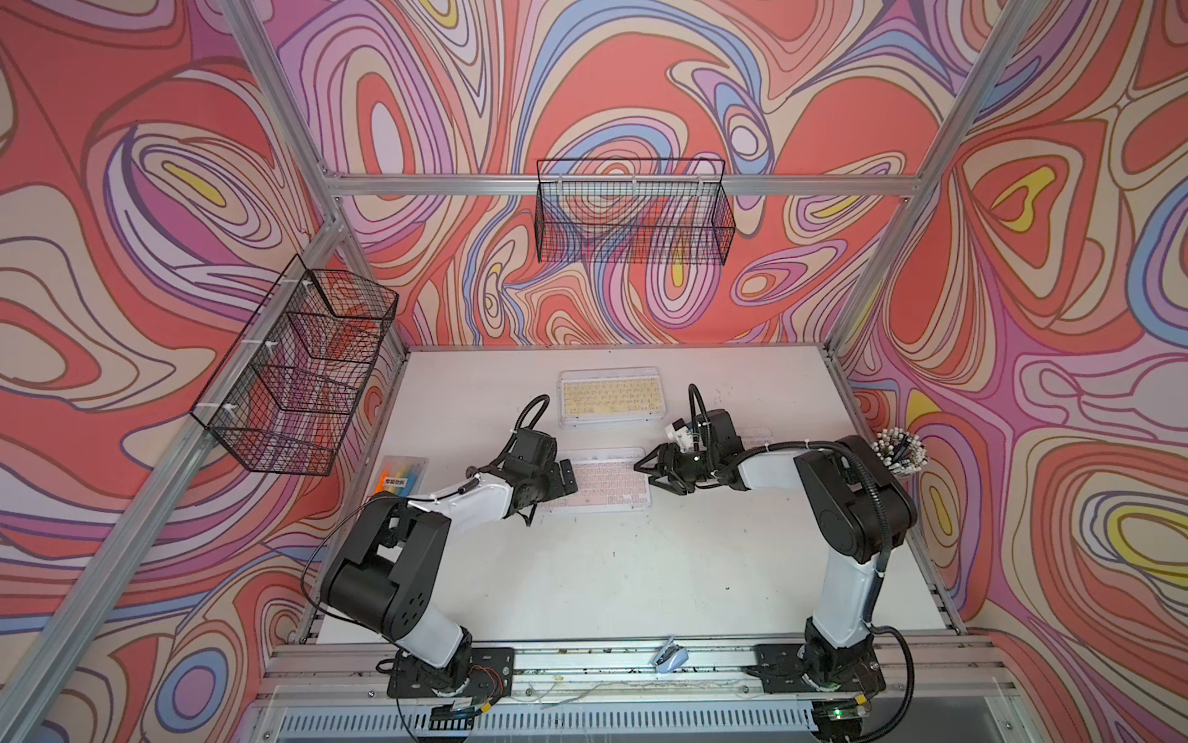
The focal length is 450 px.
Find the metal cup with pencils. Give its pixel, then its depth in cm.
(901, 450), 84.4 cm
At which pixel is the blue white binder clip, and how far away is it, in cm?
(671, 657), 74.9 cm
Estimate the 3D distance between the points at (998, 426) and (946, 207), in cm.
42.5
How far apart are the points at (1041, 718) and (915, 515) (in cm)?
50.4
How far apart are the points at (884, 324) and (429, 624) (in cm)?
109.6
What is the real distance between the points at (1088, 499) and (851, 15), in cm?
80.2
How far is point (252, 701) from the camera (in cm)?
72.5
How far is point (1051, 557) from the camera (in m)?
0.667
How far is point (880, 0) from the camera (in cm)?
71.6
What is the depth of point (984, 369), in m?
0.776
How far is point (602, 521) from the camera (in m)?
0.926
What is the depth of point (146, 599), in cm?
57.1
